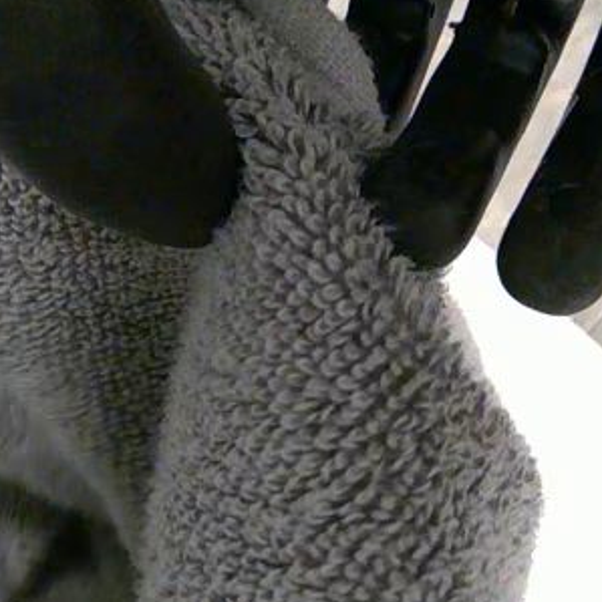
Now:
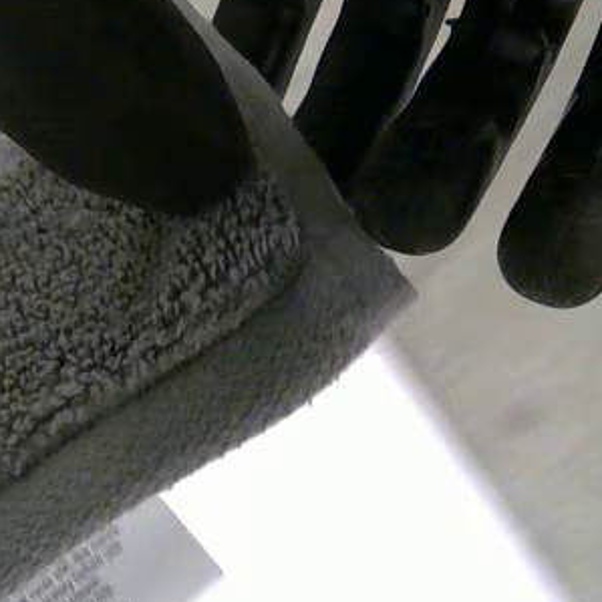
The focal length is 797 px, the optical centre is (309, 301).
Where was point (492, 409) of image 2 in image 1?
out of view
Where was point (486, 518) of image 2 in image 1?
out of view
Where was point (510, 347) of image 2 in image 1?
out of view
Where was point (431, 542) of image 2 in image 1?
out of view
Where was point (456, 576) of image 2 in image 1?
out of view
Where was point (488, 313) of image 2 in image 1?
out of view
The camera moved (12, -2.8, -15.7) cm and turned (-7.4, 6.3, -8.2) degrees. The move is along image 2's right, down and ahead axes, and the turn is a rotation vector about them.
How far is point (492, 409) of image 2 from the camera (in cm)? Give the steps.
Same point in image 1: out of view, so can't triangulate
Depth by eye ≈ 73.3 cm
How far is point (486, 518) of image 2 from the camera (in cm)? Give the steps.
Same point in image 1: out of view, so can't triangulate
Depth by eye ≈ 72.2 cm
